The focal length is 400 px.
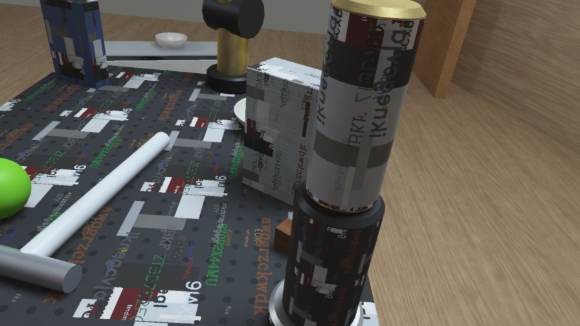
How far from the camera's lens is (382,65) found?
21.7 cm

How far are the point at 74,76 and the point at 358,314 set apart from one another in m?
0.72

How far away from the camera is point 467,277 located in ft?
5.35

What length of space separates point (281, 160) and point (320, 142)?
0.26 metres

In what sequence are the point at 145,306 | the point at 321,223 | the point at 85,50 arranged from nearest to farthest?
the point at 321,223 < the point at 145,306 < the point at 85,50

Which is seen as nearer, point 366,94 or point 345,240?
point 366,94

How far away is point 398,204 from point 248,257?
1687mm

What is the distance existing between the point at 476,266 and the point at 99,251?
1.64 metres

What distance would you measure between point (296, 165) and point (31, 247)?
0.29 m

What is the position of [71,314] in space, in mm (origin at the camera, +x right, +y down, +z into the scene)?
(-199, 137, 365)

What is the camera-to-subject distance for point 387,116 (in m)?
0.24

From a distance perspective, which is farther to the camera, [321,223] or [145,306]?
[145,306]

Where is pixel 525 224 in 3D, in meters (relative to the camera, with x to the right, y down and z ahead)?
(1.161, 0.304, 1.977)

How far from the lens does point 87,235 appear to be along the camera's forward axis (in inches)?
17.75

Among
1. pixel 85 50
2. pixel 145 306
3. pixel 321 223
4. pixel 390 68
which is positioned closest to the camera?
pixel 390 68

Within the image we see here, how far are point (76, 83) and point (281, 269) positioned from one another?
2.032ft

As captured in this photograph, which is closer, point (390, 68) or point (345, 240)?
point (390, 68)

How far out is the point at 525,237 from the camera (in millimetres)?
1890

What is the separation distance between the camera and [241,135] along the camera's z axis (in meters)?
0.69

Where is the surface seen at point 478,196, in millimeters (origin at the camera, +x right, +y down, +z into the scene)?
(1012, 179, 2154)

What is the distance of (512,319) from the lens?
1474mm

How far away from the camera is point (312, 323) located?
0.32 metres

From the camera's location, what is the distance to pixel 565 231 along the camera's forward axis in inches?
77.28
